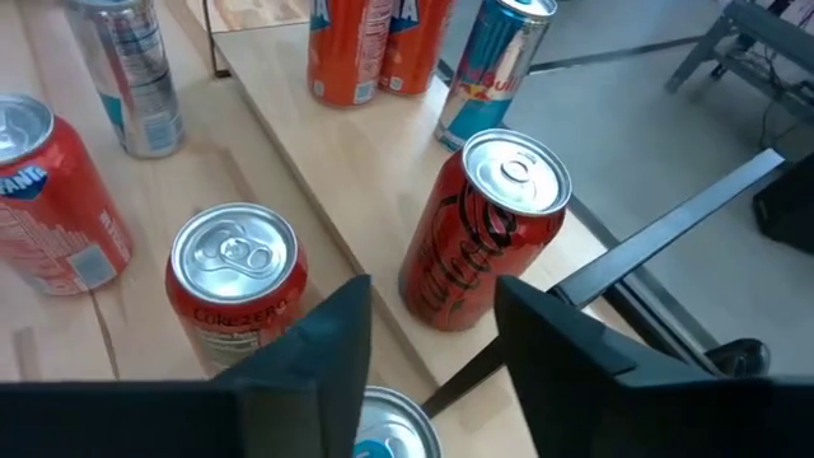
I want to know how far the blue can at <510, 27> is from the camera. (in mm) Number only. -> 284
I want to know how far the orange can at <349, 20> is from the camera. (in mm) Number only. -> 312
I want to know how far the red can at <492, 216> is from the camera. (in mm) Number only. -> 181
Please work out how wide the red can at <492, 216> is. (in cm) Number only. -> 6.0
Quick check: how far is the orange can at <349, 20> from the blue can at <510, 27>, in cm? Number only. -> 12.0
